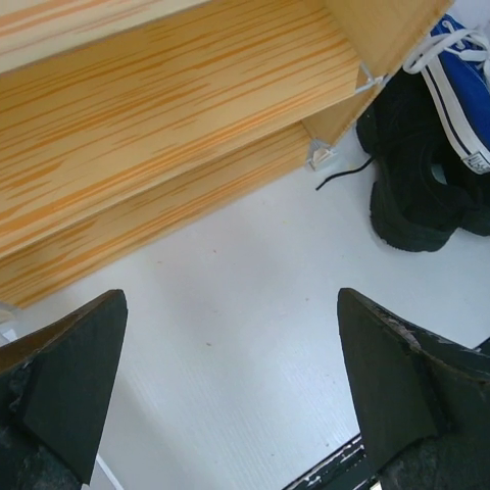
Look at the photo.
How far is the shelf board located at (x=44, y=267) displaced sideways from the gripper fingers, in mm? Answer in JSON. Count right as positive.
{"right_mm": -194}
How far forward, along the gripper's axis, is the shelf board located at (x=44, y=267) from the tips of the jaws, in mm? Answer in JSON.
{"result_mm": 163}
